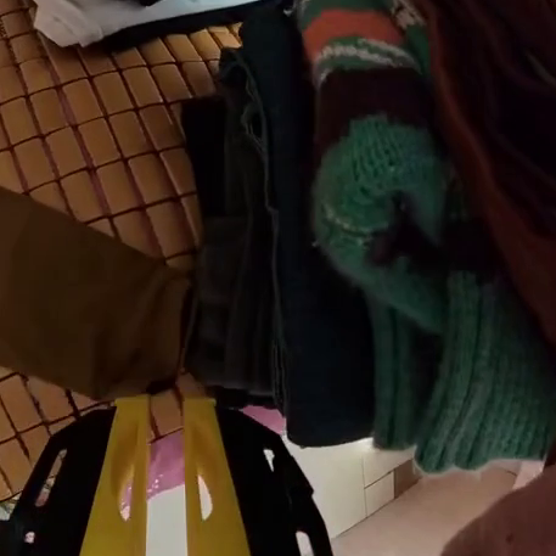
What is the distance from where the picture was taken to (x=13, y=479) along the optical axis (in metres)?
0.146

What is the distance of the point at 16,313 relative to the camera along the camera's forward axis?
0.549 ft

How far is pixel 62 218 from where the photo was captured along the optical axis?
188mm

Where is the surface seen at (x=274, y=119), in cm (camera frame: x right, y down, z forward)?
(0.2, -6.7, 14.4)

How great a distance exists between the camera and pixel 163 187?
0.221 meters

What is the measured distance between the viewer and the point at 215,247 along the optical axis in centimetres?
19.0

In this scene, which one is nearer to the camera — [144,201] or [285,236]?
[285,236]

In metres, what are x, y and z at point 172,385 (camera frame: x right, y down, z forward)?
(-0.068, 0.069, 0.207)

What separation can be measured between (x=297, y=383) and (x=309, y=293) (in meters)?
0.039

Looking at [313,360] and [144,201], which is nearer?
[313,360]

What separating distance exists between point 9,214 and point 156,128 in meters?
0.114

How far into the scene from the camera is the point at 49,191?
18.7 centimetres

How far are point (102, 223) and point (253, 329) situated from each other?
4.57 inches

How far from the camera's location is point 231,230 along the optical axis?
7.32 inches

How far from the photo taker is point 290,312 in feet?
0.479

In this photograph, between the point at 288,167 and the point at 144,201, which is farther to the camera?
the point at 144,201

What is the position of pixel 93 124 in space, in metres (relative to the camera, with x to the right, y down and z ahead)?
(-0.113, -0.113, 0.206)

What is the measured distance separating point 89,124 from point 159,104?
0.170ft

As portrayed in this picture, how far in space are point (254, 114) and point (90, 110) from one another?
4.67 inches

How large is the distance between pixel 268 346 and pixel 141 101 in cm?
19.0

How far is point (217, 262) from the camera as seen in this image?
18.9cm
